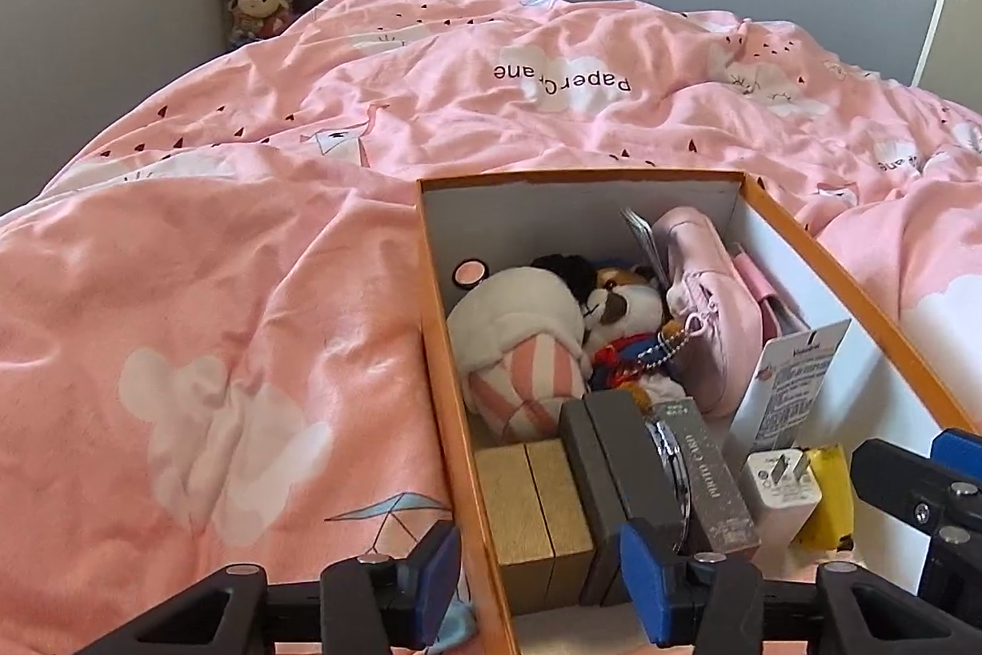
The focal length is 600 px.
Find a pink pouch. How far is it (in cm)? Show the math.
Location: (708, 295)
Edge pixels: (674, 317), (756, 302)
Size in pixels = sqrt((756 - 674)**2 + (317 - 302)**2) = 83 px
Real size ~ 4.8 cm
Depth = focal length * real size / size in pixels = 600 * 4.8 / 83 = 34.7 cm
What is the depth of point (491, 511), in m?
0.245
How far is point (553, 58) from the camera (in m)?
0.666
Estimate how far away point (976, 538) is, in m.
0.095
